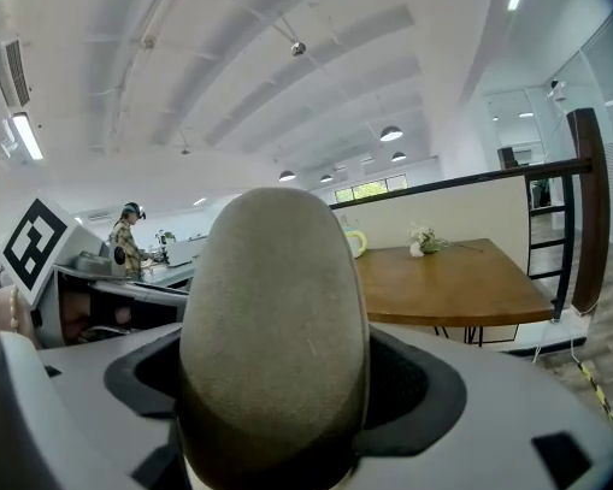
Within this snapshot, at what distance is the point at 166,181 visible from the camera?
3.563 meters

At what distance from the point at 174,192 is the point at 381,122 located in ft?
19.767

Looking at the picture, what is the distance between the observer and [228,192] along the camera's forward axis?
15.920 ft

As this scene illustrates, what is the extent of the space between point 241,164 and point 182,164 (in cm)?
175.1

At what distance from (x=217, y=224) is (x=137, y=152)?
515.7cm

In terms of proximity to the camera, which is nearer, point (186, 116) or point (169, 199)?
point (186, 116)

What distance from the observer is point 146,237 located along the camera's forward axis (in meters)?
3.550

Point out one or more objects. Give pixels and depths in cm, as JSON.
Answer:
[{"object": "beige pouch", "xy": [273, 325], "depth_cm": 7.7}]

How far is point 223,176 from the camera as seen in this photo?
4652mm

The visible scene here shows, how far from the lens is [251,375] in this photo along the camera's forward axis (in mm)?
70

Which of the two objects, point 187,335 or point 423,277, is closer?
point 187,335

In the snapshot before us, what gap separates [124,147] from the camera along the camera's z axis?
2483 millimetres

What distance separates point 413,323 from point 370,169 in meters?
6.672

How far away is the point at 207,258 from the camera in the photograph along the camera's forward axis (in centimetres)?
8.1

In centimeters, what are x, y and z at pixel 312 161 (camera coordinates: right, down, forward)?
(26.0, -293.0, 607.4)

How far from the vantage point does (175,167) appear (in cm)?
364.3

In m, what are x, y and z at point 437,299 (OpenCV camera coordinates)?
(0.329, 0.137, 0.408)

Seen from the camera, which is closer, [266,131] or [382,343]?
[382,343]
